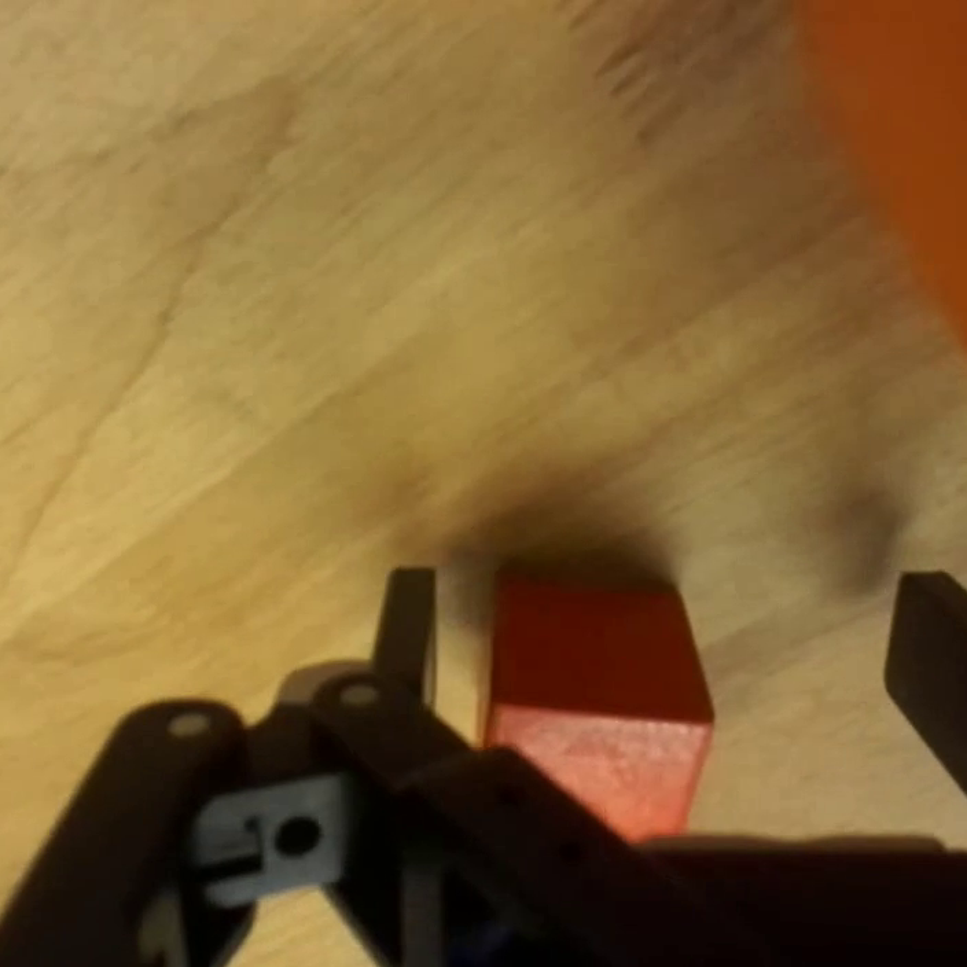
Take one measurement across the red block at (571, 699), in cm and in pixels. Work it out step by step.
Actual span: about 3.3 cm
Edge pixels: (487, 692), (713, 711)
Span in pixels = sqrt((713 - 487)^2 + (711 - 692)^2) = 227 px
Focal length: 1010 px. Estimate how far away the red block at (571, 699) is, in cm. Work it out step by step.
Distance from the camera = focal length * actual span / span in pixels = 1010 * 3.3 / 227 = 14.7 cm
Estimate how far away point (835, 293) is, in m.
0.15
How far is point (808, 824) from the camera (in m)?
0.20
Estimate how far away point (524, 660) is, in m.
0.16
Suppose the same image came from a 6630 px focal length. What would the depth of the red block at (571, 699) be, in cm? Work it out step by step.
Distance from the camera = focal length * actual span / span in pixels = 6630 * 3.3 / 227 = 96.4 cm
